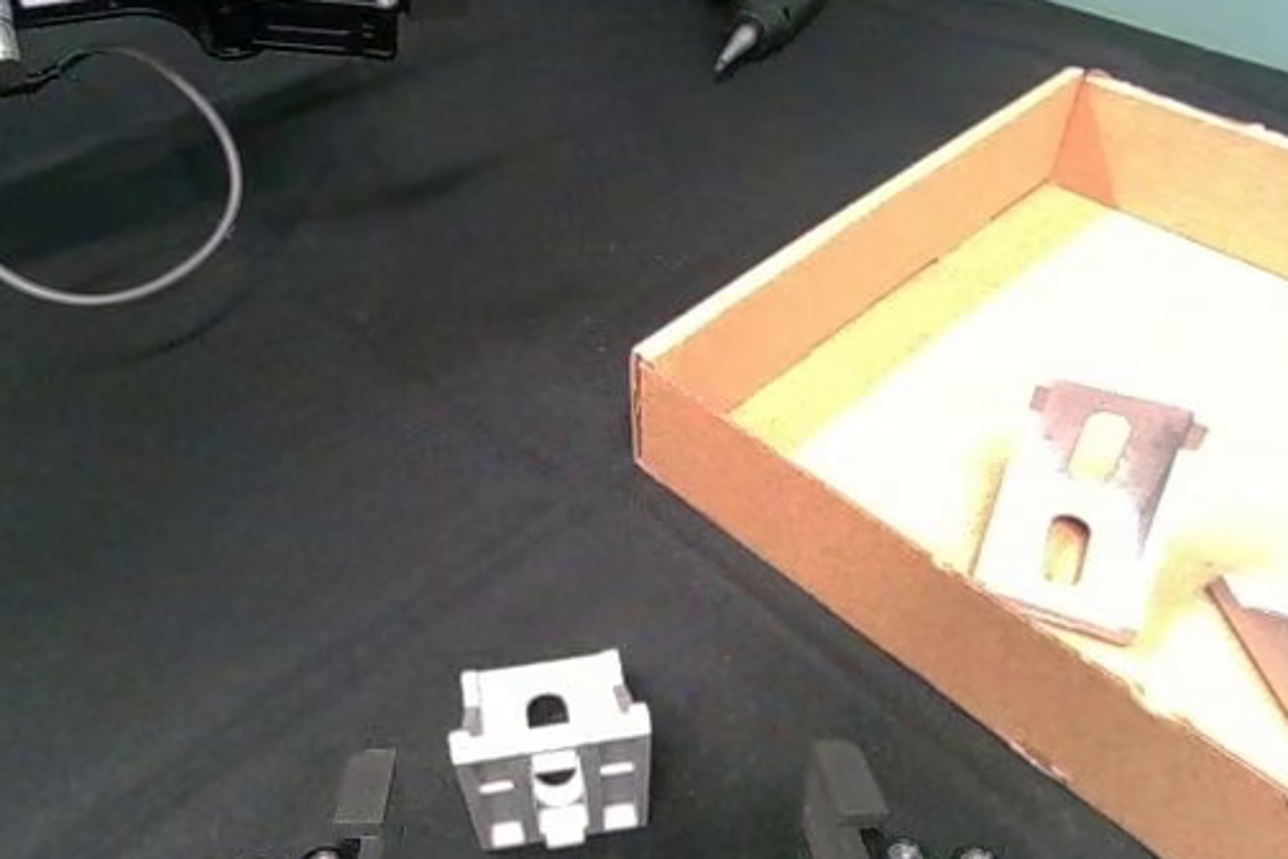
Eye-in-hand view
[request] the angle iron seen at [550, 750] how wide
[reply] I'd estimate 35 millimetres.
